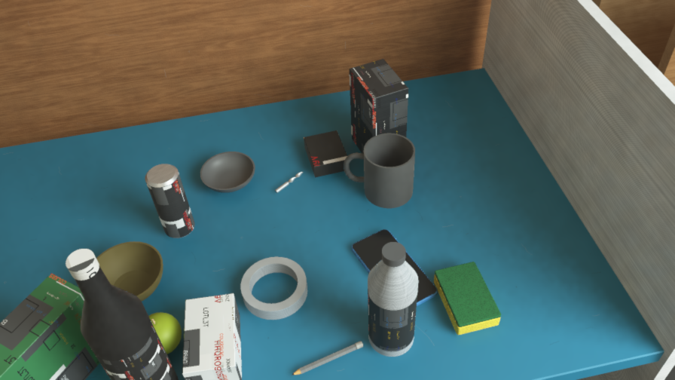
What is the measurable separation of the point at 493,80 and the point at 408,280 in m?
0.685

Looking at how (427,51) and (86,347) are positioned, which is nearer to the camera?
(86,347)

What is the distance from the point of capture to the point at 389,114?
1.102m

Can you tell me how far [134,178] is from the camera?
1195 mm

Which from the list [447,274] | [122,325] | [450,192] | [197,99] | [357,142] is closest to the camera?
[122,325]

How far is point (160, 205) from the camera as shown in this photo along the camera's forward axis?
1.023 m

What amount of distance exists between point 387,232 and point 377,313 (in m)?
0.239

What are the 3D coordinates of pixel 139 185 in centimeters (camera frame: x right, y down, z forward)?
(-37.0, -0.8, 118.1)

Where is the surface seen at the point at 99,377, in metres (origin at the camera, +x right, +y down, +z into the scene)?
(-0.344, 0.271, 0.913)

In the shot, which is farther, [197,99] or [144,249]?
[197,99]

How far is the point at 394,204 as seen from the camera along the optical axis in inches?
43.59

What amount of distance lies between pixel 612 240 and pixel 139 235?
0.781 metres

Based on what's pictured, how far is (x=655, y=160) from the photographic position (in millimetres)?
843

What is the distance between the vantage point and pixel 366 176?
3.581ft

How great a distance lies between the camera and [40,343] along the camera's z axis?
2.640 feet

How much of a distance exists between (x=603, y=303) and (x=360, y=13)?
0.717m

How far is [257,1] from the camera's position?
1.216 meters

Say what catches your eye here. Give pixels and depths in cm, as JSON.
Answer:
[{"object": "sponge", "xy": [466, 298], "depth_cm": 94.4}, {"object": "box", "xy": [377, 102], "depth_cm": 106.9}, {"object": "bottle", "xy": [392, 302], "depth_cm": 81.4}]
